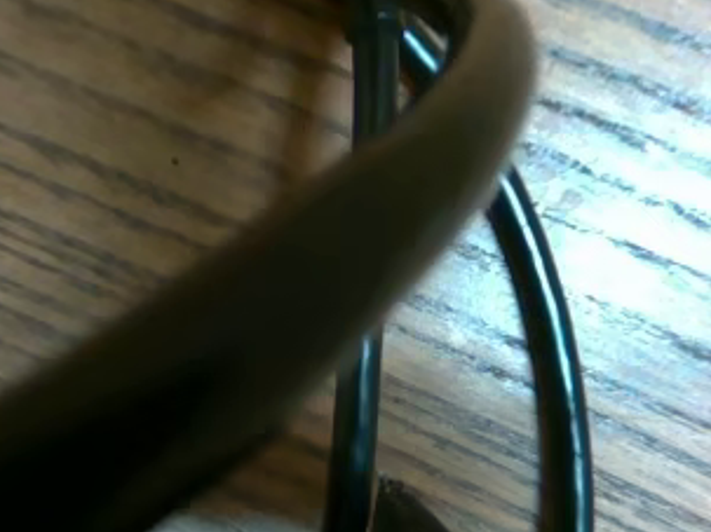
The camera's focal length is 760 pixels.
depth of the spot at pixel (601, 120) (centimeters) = 10.2
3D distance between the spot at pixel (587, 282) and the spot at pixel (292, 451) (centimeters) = 4.6
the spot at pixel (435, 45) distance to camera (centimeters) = 9.8
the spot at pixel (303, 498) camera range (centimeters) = 10.6
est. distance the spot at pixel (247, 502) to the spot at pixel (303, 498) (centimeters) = 0.8
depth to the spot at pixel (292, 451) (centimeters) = 10.5
